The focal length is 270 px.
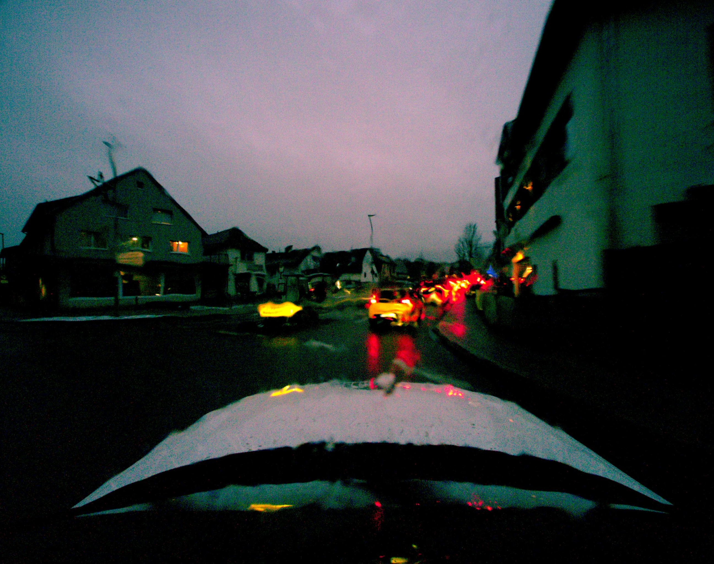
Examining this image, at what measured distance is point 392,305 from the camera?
9.70m

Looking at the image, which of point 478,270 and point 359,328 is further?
point 478,270

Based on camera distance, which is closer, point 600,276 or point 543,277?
point 600,276

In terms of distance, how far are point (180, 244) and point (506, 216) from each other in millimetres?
29893

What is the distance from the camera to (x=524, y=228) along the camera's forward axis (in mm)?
13204

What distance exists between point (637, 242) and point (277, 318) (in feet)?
33.7

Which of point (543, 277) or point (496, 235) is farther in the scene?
point (496, 235)

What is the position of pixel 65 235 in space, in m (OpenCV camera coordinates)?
(-22.85, -3.38, 20.57)

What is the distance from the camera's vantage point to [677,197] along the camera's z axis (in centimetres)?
537

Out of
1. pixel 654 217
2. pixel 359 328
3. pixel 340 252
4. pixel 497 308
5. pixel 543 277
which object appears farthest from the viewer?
pixel 340 252

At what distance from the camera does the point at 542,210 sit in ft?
32.5

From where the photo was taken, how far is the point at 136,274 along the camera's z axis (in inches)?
533

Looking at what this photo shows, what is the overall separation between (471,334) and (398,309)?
112 inches

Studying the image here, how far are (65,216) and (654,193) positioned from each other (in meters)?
32.8

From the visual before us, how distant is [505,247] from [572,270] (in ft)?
42.8

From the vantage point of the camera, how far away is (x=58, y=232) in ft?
66.6

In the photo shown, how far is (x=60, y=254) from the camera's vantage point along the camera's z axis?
20.4 meters

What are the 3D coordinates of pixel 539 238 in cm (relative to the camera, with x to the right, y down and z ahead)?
(701, -163, 1055)

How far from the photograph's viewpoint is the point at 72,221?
20.9 meters

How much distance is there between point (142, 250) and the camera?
1369 centimetres

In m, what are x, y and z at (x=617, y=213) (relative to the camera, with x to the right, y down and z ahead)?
(5.46, -1.41, 5.71)

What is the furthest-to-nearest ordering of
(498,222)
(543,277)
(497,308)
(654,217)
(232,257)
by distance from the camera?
(232,257) > (498,222) > (543,277) > (497,308) > (654,217)

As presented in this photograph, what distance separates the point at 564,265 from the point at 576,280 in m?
1.07
